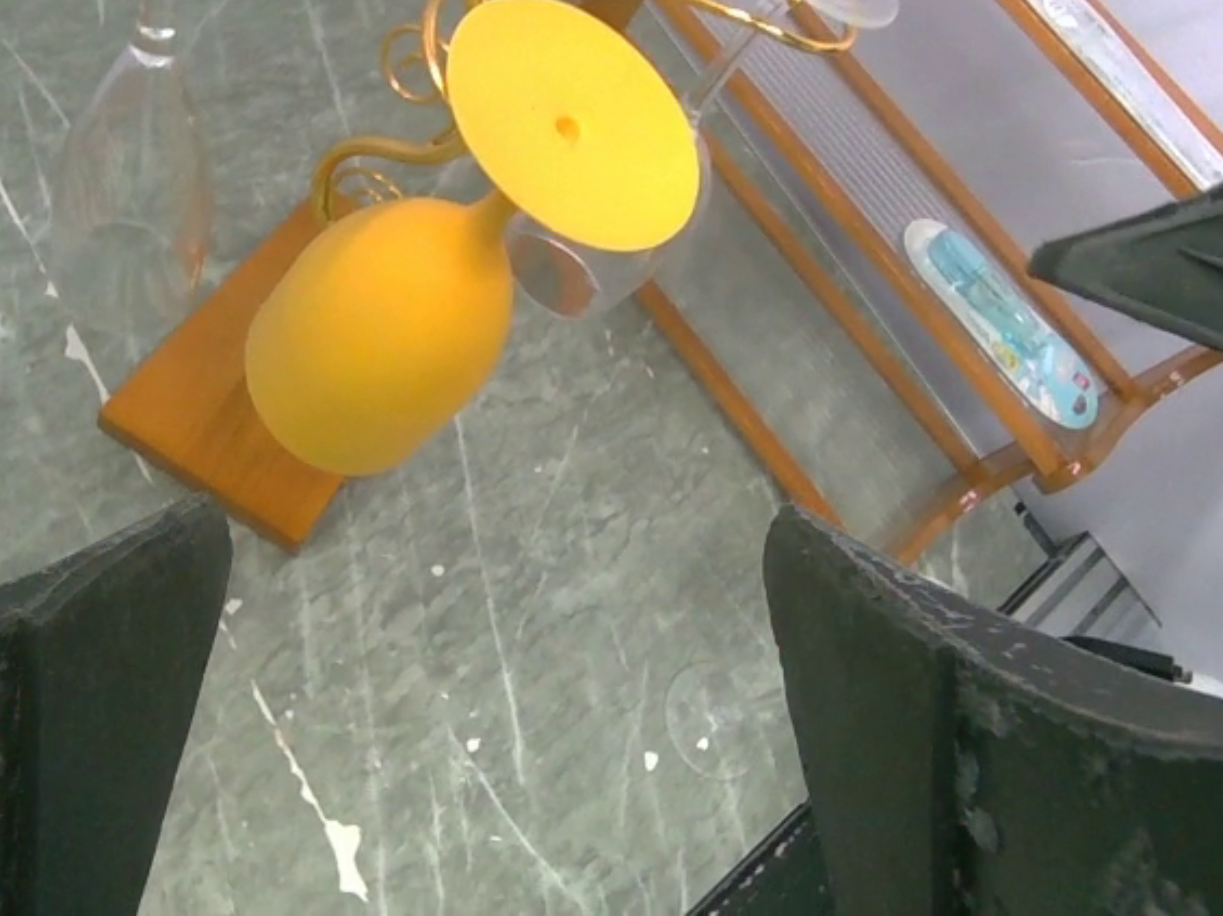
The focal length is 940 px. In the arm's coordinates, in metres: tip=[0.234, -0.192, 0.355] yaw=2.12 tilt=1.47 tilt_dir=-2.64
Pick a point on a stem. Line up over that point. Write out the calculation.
Stem: at (154, 37)
Going straight down, the gripper lands at: (191, 823)
Error right in the picture ≈ -0.081 m
Error up in the picture ≈ 0.174 m
Picture right, in the arm's axes = (cos(yaw), sin(yaw)) = (cos(2.12), sin(2.12)) = (-0.522, 0.853)
Picture up, in the arm's axes = (-sin(yaw), cos(yaw)) = (-0.853, -0.522)
Move = error right × picture right + error up × picture up = -0.081 × (-0.522, 0.853) + 0.174 × (-0.853, -0.522) = (-0.106, -0.160) m
New position = tip + move = (0.234, -0.192) + (-0.106, -0.160) = (0.128, -0.352) m
Distance to move = √((-0.106)² + (-0.160)²) = 0.192 m
Lined up to begin with (within 0.02 m)? 0.192 ≥ 0.02, so no
